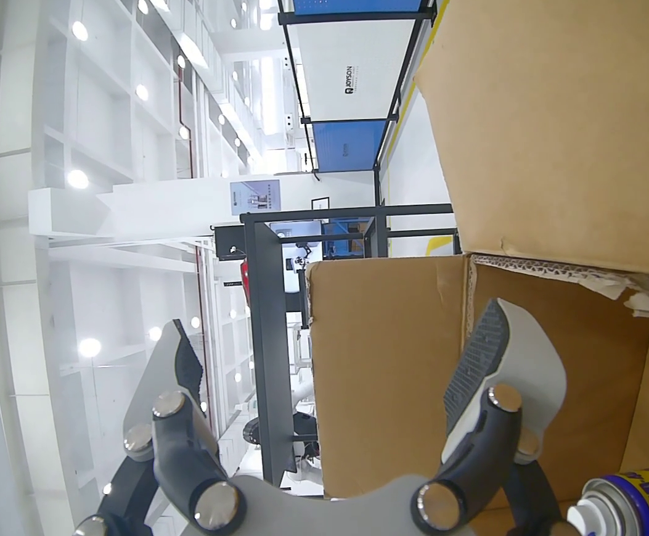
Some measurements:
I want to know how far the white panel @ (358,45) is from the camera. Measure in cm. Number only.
245.7
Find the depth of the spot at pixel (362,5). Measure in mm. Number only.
2131
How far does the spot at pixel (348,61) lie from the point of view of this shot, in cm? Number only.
262.0
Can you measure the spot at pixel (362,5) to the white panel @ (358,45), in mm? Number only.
333
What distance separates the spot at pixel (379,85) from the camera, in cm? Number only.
290.1
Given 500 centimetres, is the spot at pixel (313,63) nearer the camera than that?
yep
